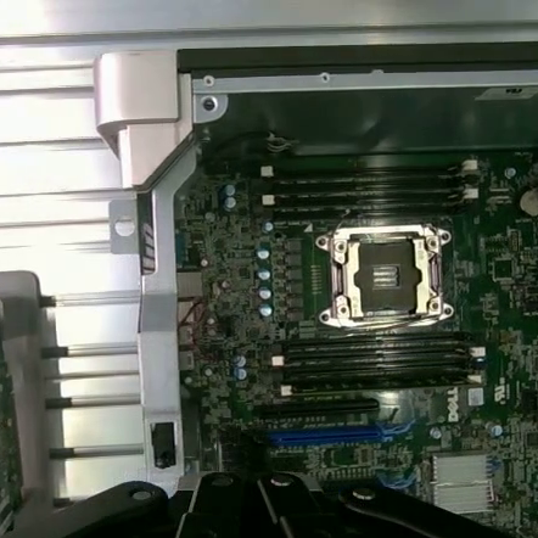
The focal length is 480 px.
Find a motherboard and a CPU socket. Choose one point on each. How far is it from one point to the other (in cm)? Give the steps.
Motherboard: at (374, 309), depth ≈ 35.6 cm
CPU socket: at (385, 268), depth ≈ 35.5 cm
Difference in the image plane ≈ 3.2 cm
Depth difference = 35.6 - 35.5 = 0.1 cm
Distance = √(difference in the image plane² + depth difference²) = √(3.2² + 0.1²) = 3.2 cm
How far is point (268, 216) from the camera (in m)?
0.34
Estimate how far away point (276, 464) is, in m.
0.36
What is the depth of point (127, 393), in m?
0.37
